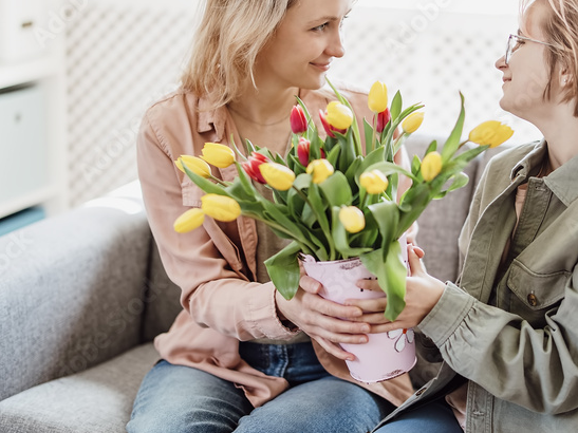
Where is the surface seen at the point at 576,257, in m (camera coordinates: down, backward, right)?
(0.06, -1.46, 0.41)

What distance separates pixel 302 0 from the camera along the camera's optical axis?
5.77 ft

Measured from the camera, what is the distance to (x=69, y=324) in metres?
2.09

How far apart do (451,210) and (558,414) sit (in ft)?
2.16

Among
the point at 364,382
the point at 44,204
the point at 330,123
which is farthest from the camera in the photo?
the point at 44,204

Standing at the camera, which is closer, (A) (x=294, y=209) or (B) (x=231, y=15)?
(A) (x=294, y=209)

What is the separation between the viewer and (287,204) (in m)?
1.38

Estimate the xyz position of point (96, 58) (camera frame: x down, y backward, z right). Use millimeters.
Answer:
(-568, -3771, -688)

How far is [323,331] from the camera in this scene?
1.51 meters

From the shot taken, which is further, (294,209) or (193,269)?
(193,269)

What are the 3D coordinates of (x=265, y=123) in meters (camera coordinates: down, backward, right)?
(-0.17, -1.91, -0.04)

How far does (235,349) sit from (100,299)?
0.42 m

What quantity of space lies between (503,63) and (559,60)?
0.10 m

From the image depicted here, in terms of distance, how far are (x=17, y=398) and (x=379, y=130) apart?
0.88 meters

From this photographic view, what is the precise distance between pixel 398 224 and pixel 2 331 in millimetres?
889

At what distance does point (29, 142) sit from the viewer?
139 inches

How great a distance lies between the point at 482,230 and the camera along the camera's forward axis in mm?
1586

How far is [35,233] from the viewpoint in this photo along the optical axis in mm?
2130

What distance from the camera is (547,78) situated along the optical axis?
1.50 metres

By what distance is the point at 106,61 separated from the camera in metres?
3.76

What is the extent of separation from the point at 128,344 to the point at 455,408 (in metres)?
0.83

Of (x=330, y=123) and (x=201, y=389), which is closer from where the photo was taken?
(x=330, y=123)

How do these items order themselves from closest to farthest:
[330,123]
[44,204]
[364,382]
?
1. [330,123]
2. [364,382]
3. [44,204]
